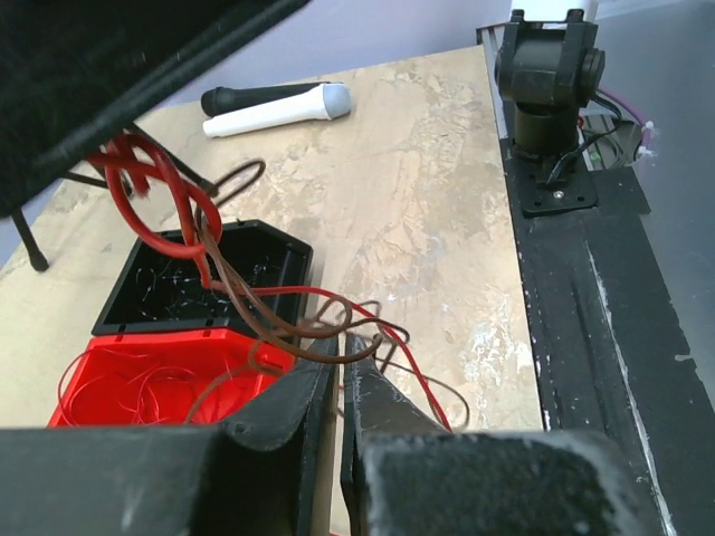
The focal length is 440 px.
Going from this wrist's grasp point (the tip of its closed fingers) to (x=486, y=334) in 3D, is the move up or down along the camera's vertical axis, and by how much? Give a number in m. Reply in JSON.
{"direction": "down", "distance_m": 0.031}

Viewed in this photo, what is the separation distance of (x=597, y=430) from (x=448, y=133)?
0.383 m

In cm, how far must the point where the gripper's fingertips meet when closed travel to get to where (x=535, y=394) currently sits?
25.1

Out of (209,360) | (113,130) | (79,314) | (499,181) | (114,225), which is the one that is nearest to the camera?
(113,130)

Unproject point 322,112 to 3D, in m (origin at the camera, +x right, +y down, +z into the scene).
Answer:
(-0.060, -0.224, 0.611)

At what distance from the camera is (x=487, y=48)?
2.101 feet

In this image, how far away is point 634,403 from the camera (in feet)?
1.033

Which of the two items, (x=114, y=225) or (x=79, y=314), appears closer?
(x=79, y=314)

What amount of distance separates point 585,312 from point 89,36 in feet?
1.249

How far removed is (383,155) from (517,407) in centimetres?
34.8

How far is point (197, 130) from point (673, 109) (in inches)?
26.14

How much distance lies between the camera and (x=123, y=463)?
0.036 metres

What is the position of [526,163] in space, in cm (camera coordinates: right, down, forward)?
(17.7, -11.8, 47.3)

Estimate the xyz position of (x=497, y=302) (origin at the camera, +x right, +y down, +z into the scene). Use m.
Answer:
(0.121, 0.028, 0.397)

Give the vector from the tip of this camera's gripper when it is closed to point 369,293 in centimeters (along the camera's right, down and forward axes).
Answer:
(1.3, -0.3, 29.0)

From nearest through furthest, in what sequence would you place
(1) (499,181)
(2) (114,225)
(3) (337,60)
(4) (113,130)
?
(4) (113,130)
(1) (499,181)
(2) (114,225)
(3) (337,60)

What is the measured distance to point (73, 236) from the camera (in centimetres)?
62.7

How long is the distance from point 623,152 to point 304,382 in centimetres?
47.7

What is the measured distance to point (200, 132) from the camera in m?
0.709

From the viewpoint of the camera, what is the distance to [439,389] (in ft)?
1.195

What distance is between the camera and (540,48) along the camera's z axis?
1.209 feet

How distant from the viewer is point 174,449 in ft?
0.131

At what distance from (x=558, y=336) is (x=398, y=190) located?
247mm

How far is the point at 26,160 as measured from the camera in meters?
0.075

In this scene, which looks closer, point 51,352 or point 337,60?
point 51,352

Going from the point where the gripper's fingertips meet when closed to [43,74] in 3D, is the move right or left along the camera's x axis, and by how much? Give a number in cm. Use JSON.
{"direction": "left", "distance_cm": 4.6}
